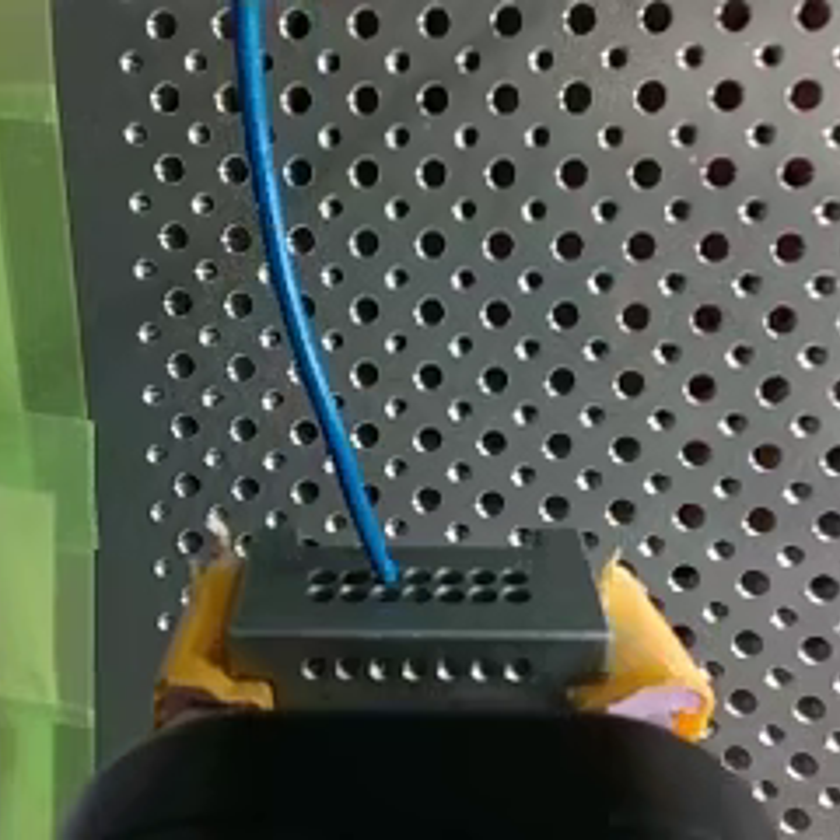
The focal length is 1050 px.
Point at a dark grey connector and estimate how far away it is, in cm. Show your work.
Location: (421, 603)
Opposite edges: (232, 619), (607, 619)
Size in pixels = 607 - 232 = 375 px
Physical size ≈ 4.0 cm
Distance from the camera = focal length · physical size / size in pixels = 1050 · 4.0 / 375 = 11.2 cm
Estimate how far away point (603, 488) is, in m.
0.321
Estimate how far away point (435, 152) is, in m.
0.304
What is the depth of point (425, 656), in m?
0.110
